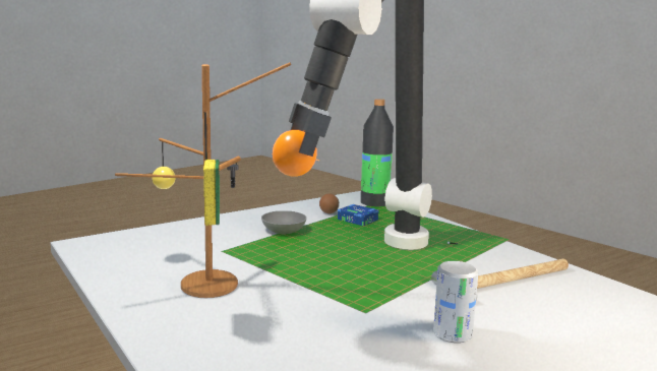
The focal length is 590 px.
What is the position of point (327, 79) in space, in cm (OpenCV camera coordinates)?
(-0.1, -16.6, 92.8)

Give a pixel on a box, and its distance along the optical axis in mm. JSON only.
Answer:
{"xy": [358, 214], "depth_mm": 1580}

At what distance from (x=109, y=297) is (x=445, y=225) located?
34.73 inches

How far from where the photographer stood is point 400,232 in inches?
56.31

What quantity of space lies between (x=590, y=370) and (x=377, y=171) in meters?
0.893

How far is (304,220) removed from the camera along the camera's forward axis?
149.8cm

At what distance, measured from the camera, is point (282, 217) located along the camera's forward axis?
156.5 cm

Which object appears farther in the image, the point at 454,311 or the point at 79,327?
the point at 79,327

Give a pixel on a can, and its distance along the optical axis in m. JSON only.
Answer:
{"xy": [455, 301], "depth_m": 0.983}

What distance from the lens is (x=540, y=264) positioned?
1.287 metres

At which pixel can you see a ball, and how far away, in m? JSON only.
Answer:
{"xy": [329, 203], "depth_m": 1.643}

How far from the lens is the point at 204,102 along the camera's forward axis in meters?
1.087

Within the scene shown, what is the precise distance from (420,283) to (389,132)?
1.942 feet

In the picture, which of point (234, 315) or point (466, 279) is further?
point (234, 315)

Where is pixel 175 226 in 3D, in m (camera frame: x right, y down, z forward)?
(-0.397, 0.105, 1.535)

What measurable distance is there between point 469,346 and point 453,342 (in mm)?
27

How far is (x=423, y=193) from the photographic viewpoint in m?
1.392

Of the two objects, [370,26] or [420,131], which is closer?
[370,26]

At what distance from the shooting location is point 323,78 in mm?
926

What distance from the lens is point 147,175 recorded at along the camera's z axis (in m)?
1.072

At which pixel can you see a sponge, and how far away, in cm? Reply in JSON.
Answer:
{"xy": [212, 192], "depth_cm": 97.6}
